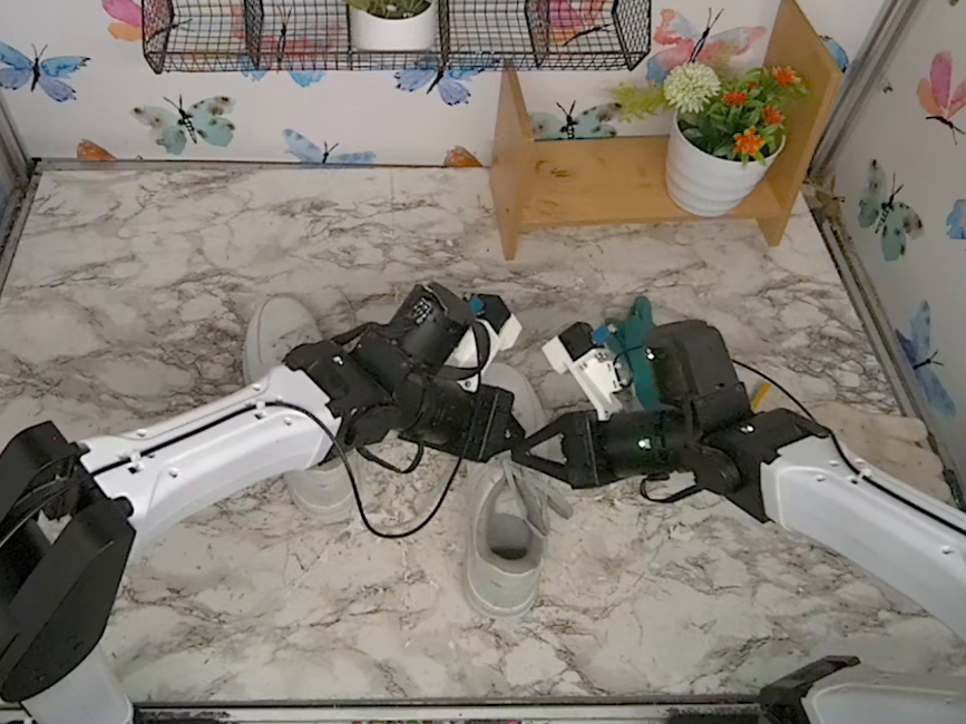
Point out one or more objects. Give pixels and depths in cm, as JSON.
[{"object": "wooden shelf stand", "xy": [574, 183], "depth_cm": 111.5}, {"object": "white pot orange flowers", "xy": [722, 136], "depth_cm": 102.3}]
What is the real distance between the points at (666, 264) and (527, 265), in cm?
18.7
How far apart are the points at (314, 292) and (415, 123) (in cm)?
27.4
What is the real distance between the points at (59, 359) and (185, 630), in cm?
37.1
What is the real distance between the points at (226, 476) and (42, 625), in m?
0.131
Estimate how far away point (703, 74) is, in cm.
100.0
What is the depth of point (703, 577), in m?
0.862
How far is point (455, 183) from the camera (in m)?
1.227
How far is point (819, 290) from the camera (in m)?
1.094
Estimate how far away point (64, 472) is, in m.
0.478
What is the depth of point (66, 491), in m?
0.481
